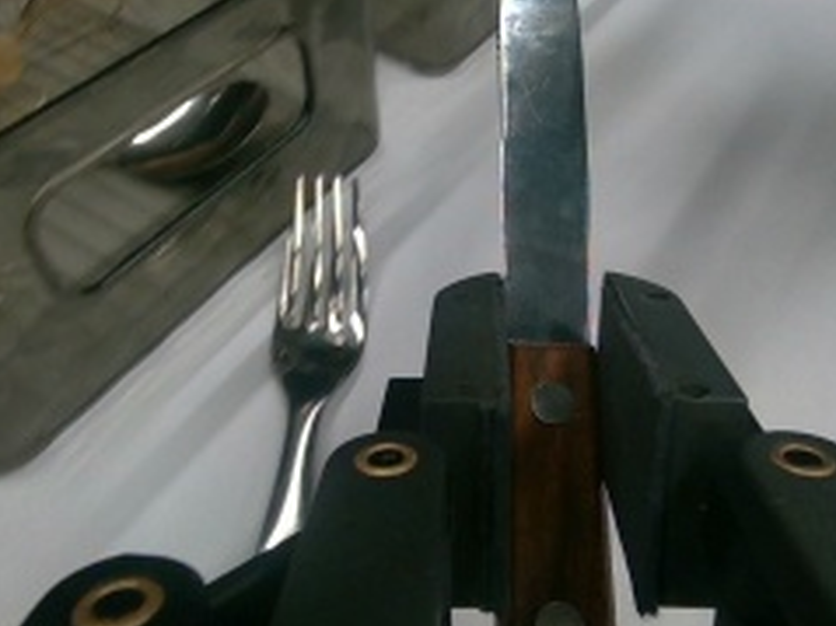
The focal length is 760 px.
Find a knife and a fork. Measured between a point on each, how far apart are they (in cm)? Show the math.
Knife: pixel (543, 134), depth ~ 10.6 cm
Fork: pixel (313, 319), depth ~ 20.7 cm
Difference across the image ~ 6.2 cm
Depth difference = 20.7 - 10.6 = 10.1 cm
Distance = sqrt(difference across the image**2 + depth difference**2) = sqrt(6.2**2 + 10.1**2) = 11.9 cm
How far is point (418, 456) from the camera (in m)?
0.066
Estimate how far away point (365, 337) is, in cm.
20.4
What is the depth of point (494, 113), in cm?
26.9
